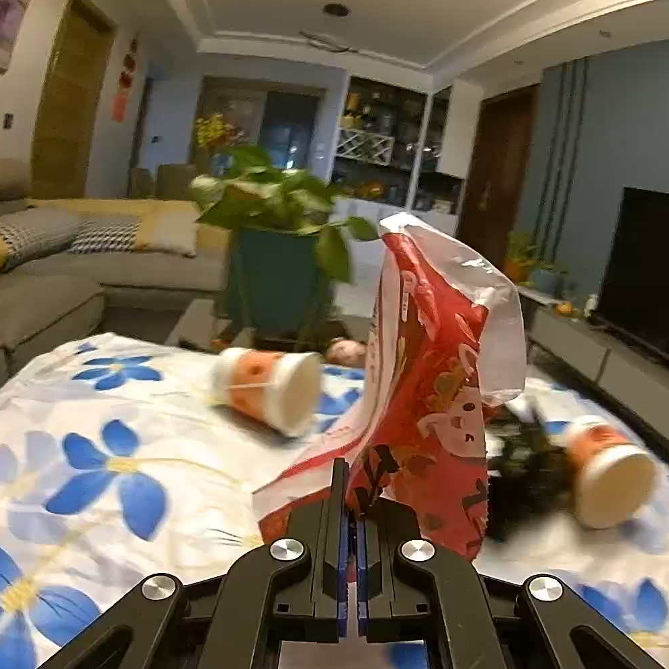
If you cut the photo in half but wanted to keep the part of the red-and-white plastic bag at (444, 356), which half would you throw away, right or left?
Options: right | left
left
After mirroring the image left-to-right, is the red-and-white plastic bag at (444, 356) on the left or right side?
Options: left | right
left
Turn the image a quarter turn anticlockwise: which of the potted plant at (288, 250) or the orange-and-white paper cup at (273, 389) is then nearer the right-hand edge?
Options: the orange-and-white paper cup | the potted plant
the orange-and-white paper cup
